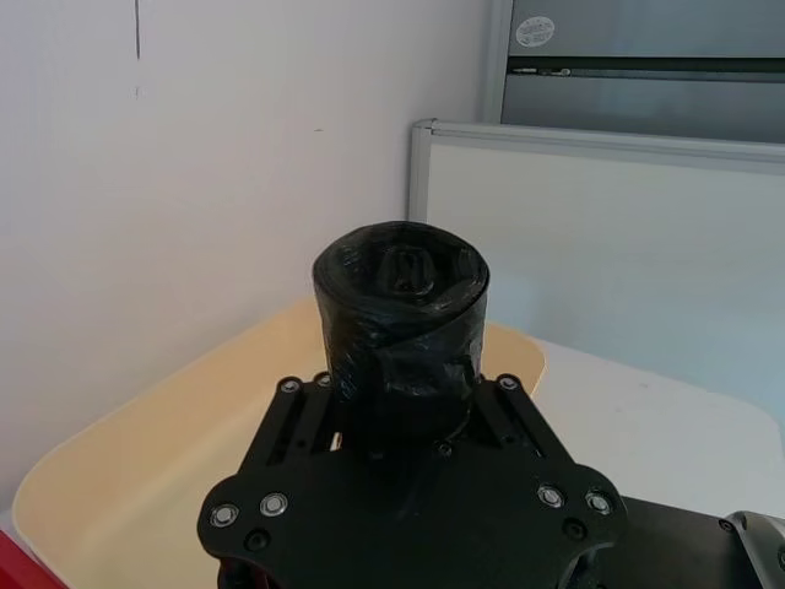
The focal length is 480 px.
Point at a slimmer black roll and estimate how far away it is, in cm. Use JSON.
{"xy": [390, 315], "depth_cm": 11.1}
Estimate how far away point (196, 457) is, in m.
0.422
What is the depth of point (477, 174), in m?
0.710
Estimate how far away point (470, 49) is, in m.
0.825
